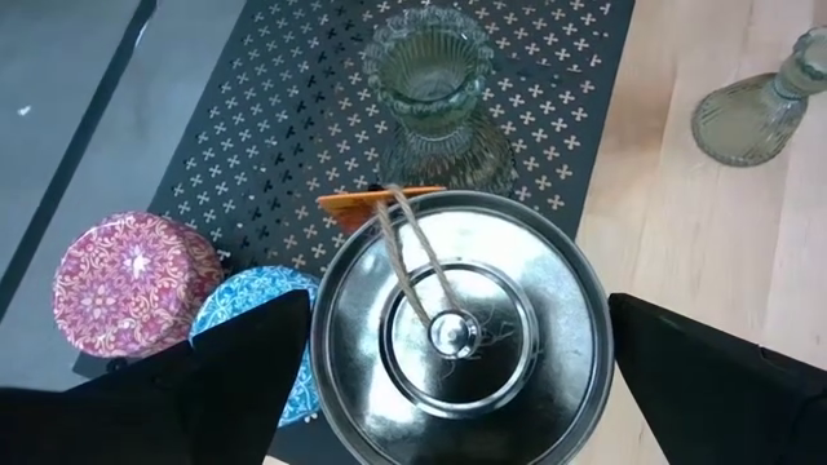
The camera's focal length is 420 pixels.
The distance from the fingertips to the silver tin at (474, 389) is 0.8 in.
